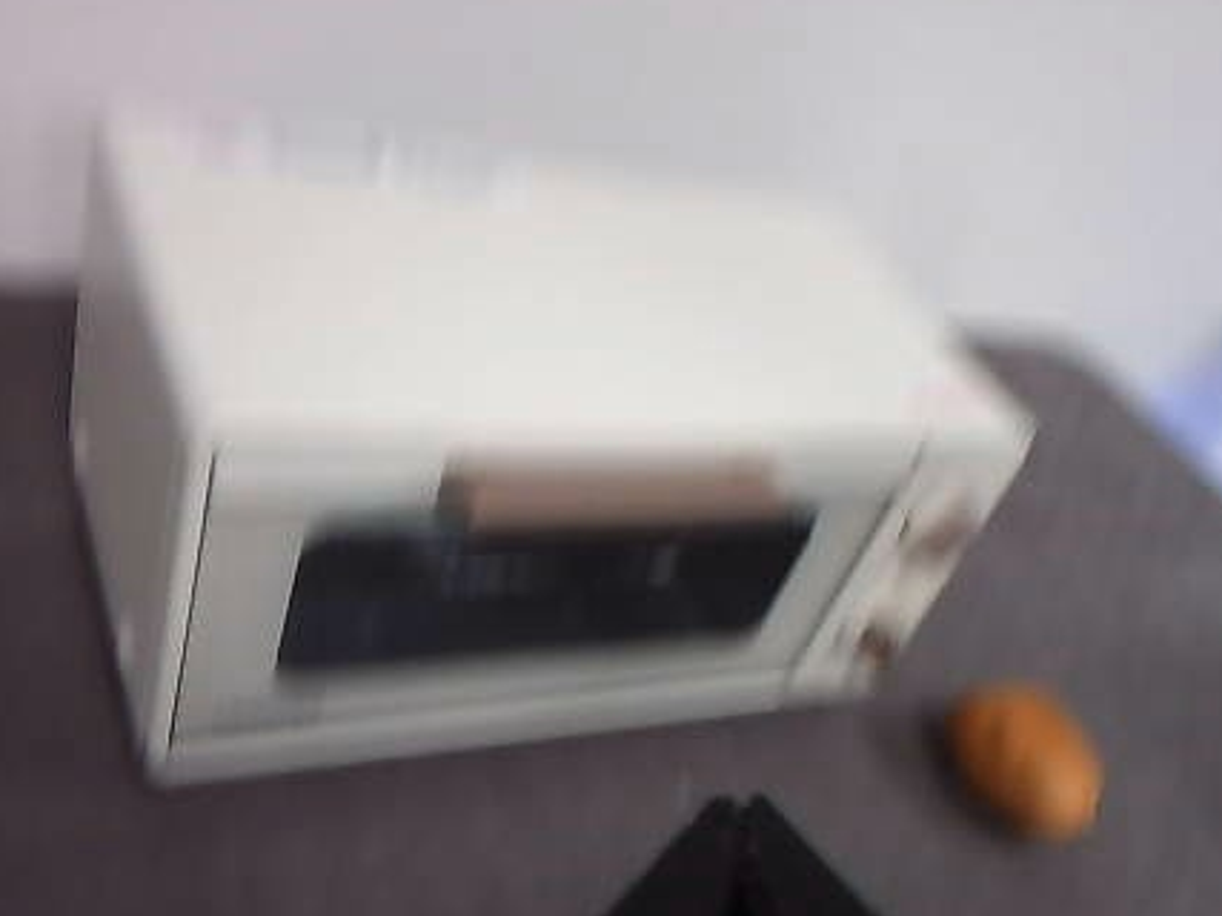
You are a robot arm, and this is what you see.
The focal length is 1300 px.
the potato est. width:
6.6 centimetres
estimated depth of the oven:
45.2 centimetres
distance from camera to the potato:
66.6 centimetres
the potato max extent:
9.3 centimetres
